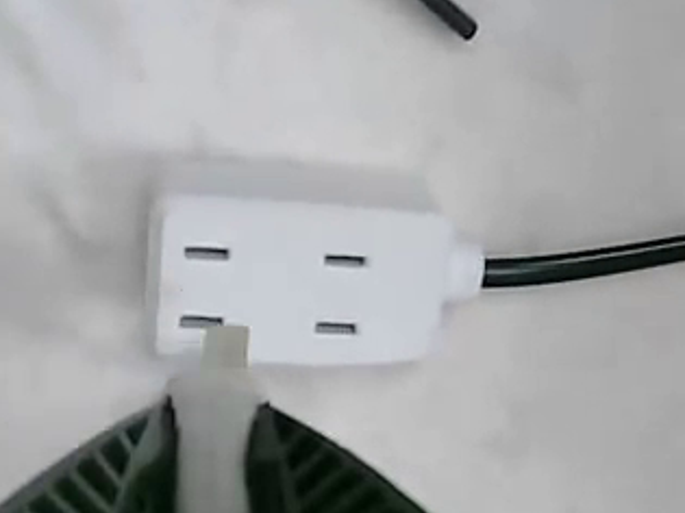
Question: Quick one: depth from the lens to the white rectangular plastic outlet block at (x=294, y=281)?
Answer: 16.1 cm

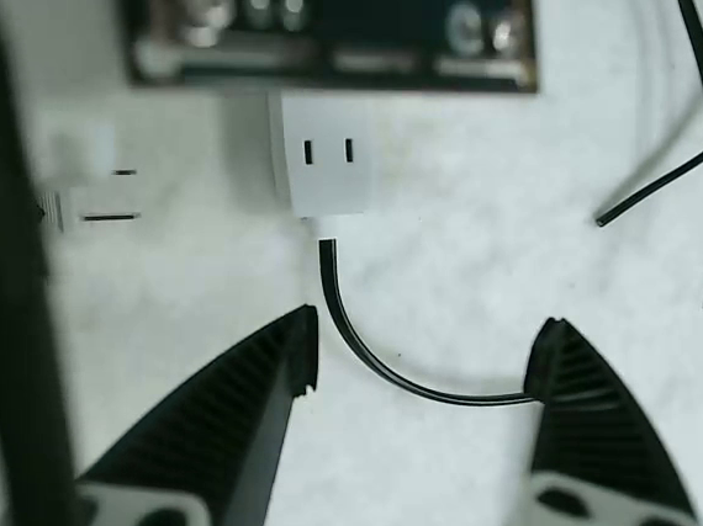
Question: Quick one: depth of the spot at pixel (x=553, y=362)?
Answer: 11.3 cm

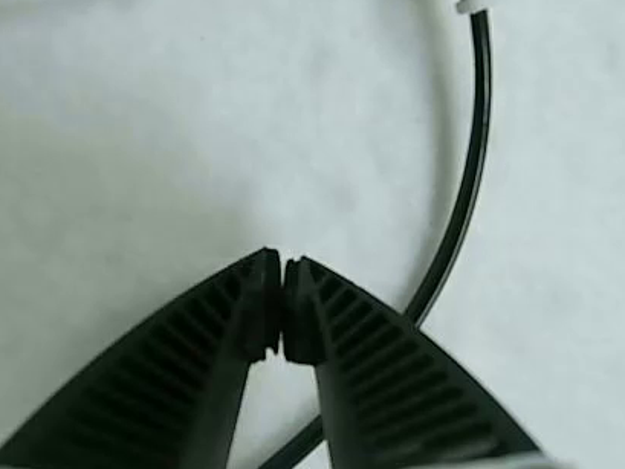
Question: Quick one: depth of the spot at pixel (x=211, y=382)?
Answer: 9.6 cm

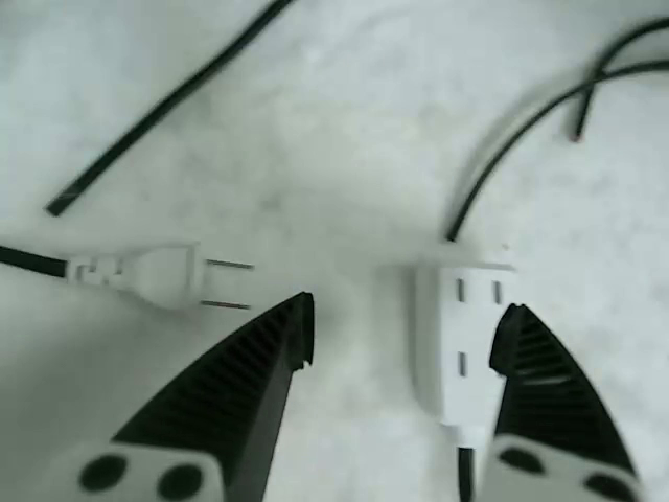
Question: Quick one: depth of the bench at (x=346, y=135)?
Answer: 17.5 cm

